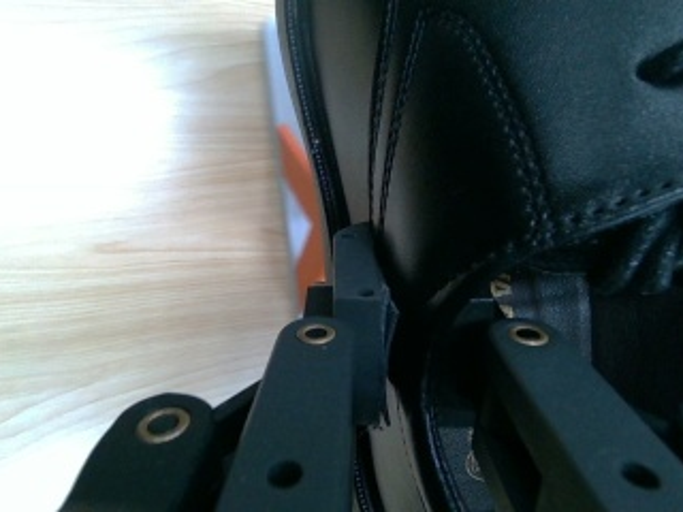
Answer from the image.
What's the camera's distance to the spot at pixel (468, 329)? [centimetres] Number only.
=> 8.3
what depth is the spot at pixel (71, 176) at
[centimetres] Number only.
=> 30.2
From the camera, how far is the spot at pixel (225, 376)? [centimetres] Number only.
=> 35.9
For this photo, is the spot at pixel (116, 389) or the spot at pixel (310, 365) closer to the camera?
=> spot at pixel (310, 365)
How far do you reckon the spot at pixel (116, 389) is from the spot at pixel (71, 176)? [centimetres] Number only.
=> 15.0
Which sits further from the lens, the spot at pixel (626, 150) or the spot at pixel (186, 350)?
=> spot at pixel (186, 350)
